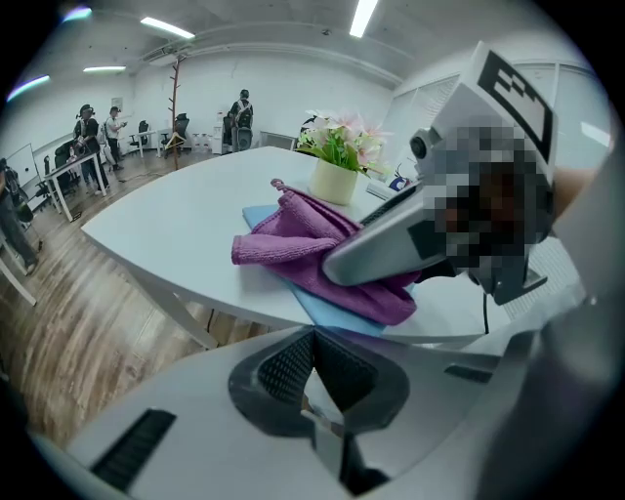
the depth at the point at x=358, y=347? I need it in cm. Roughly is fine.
About 6 centimeters from the camera.

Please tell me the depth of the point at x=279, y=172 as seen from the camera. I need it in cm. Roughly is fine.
Roughly 40 centimeters.

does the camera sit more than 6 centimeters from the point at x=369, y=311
yep

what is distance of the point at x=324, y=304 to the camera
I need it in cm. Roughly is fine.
Depth: 12 centimeters.

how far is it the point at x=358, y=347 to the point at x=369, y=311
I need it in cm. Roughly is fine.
Around 6 centimeters.

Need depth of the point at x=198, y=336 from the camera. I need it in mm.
About 394 millimeters.

